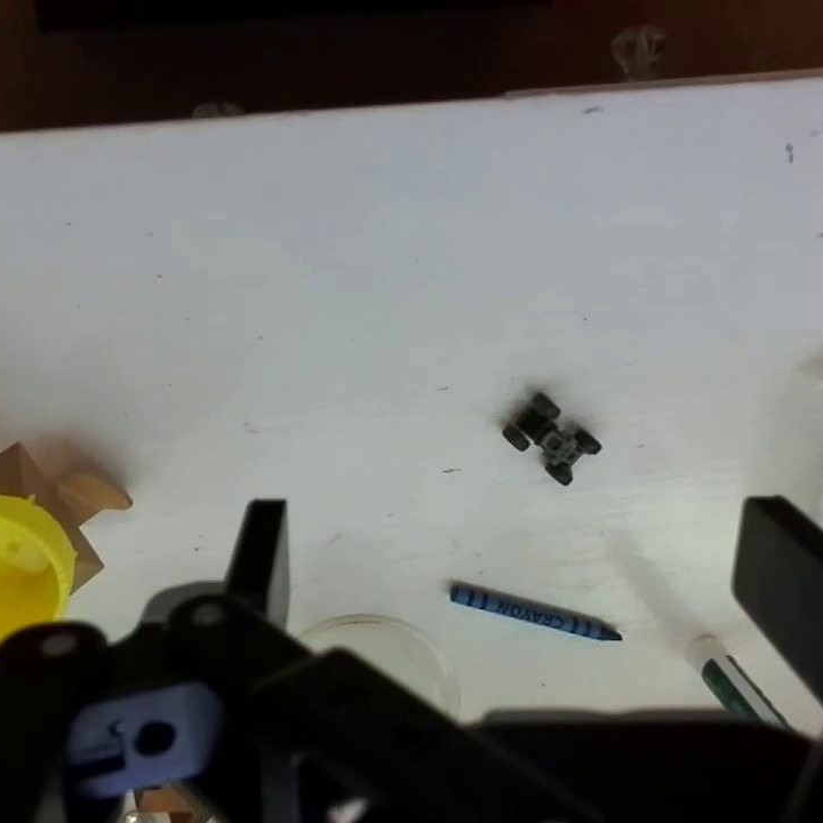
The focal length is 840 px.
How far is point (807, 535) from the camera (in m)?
0.14
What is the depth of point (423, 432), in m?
0.37
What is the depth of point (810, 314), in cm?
35.9
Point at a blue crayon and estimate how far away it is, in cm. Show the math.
Position in the image: (469, 596)
Opposite edges: (449, 591), (620, 635)
Apparent size = sqrt((620 - 449)^2 + (635 - 591)^2) = 177 px
Actual size ≈ 8.6 cm
Depth = focal length * actual size / apparent size = 840 * 8.6 / 177 = 40.8 cm
